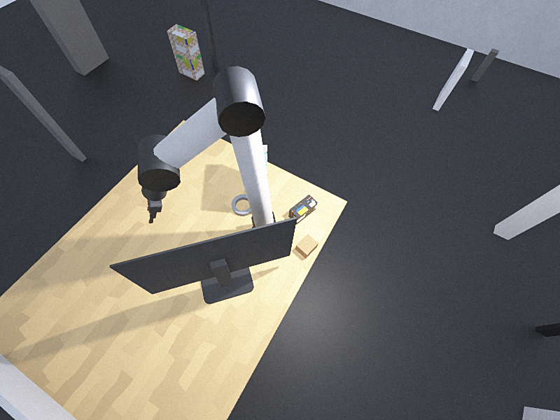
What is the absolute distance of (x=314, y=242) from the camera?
4.430 ft

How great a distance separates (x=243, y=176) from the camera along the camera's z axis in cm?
91.6

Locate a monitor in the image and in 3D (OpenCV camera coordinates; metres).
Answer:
[213,255], at (-0.229, 0.159, 1.019)

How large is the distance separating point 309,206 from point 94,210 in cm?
105.6

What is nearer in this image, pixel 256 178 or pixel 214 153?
pixel 256 178

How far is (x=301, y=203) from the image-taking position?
4.656 ft

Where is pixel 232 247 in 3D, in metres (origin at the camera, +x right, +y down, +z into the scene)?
(-0.163, 0.128, 1.002)

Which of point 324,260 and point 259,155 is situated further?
point 324,260

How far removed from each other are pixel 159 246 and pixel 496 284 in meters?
2.30

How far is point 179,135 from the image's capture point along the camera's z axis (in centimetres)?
72.3

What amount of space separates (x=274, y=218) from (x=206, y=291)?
16.90 inches

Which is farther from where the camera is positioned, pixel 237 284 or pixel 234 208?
pixel 234 208

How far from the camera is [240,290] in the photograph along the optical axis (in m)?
1.28

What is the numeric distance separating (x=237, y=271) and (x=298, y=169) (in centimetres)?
144.2

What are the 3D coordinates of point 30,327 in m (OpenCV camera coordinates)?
(-1.009, 0.477, 1.190)

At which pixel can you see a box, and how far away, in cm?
(306, 246), 134.1 cm

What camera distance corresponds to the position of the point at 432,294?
6.863 feet

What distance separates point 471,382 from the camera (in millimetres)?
1839

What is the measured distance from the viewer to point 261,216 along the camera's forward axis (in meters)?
1.14
